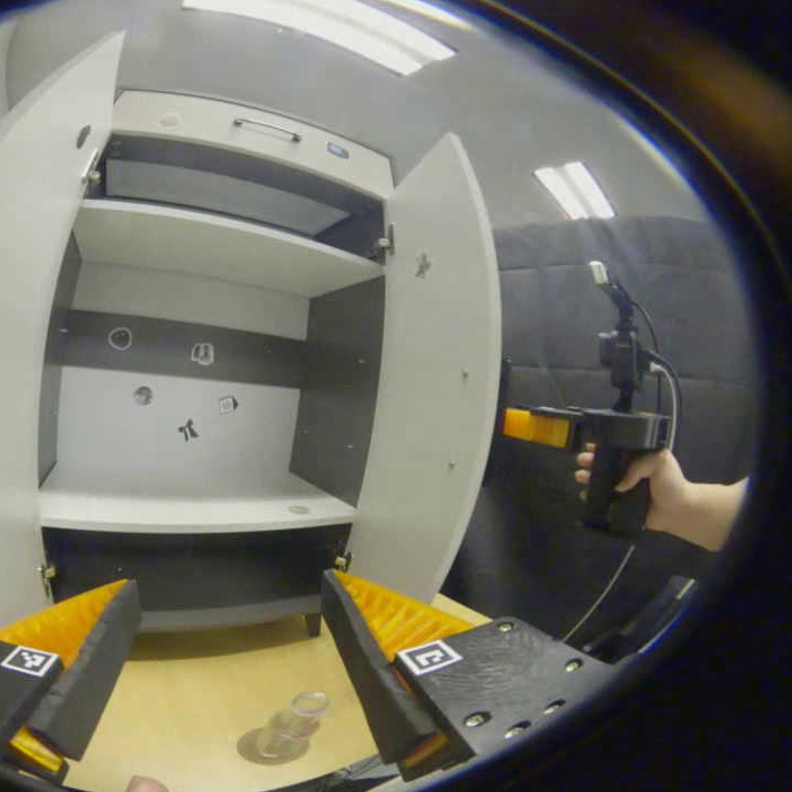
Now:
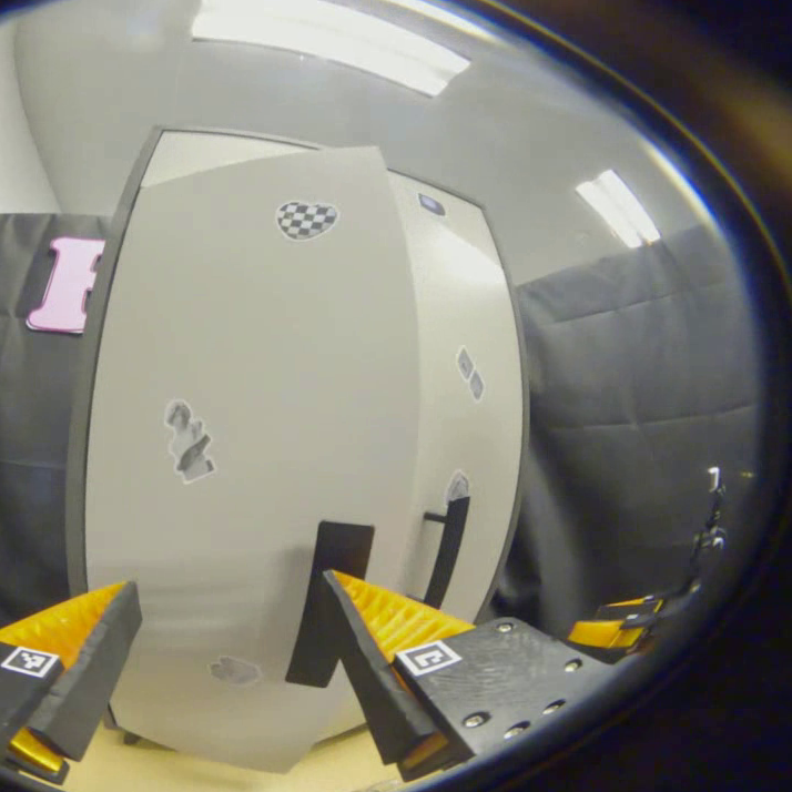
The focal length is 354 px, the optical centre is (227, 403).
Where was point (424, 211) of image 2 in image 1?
[330, 156]
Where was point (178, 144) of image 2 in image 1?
[138, 102]
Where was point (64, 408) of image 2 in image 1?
hidden
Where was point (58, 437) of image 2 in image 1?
out of view
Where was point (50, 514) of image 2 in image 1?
out of view
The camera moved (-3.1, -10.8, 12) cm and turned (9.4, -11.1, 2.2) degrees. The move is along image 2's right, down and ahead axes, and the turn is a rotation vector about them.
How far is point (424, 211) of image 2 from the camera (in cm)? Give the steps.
Same point in image 1: (330, 156)
Lens distortion: too large to triangulate
Depth by eye ≈ 38.7 cm
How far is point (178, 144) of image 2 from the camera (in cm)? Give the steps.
Same point in image 1: (138, 102)
Lens distortion: too large to triangulate
Depth by eye ≈ 36.7 cm
